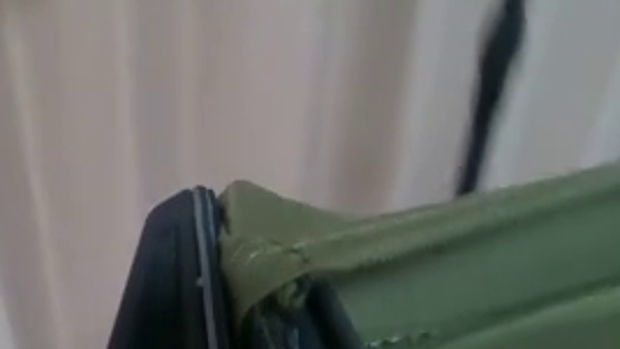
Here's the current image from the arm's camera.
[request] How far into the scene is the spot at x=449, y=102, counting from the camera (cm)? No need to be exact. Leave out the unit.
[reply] 105
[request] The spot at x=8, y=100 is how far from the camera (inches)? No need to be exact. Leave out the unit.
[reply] 29
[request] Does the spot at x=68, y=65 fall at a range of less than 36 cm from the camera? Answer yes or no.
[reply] no
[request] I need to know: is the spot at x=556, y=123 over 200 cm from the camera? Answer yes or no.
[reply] no
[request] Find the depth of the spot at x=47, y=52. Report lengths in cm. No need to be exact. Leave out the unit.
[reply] 74
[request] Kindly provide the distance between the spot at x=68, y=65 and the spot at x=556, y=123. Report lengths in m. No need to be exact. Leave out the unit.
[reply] 0.71
